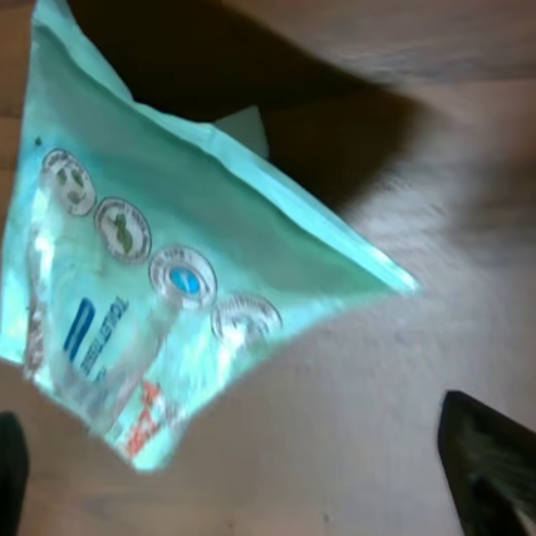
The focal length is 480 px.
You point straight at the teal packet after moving 0.6 centimetres to the left and 3.6 centimetres up.
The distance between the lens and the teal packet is 8.7 centimetres.
